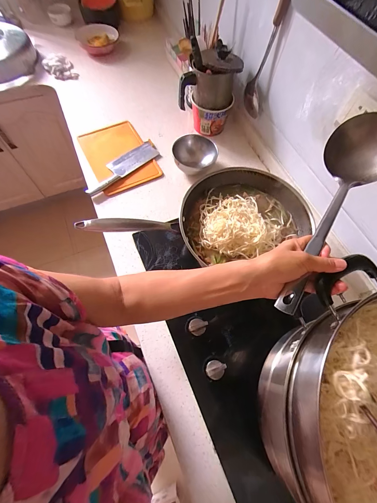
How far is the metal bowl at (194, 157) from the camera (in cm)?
77.8
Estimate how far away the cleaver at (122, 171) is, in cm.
78.4
